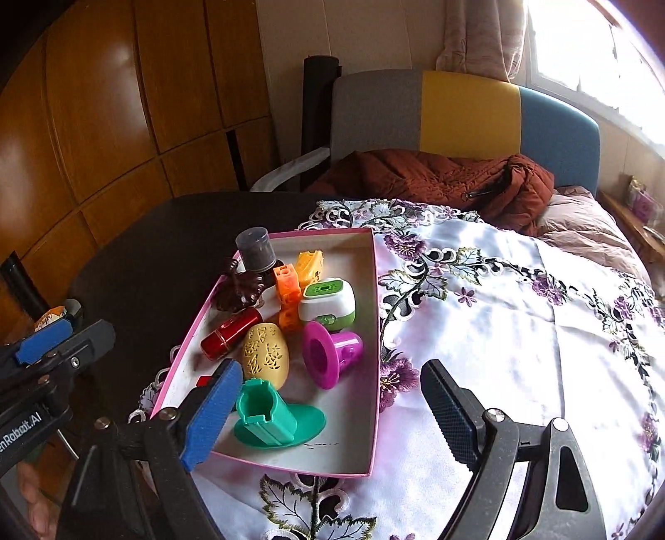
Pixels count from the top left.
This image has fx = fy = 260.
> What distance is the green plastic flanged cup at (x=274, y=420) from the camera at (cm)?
About 14.2 centimetres.
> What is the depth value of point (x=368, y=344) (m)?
About 0.239 metres.
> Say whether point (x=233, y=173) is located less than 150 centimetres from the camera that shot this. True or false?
True.
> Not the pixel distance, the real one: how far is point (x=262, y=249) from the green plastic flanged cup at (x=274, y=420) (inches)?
About 8.3 inches.
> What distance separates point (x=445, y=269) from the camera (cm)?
About 31.6 centimetres.
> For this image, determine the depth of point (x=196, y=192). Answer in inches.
About 38.6 inches.
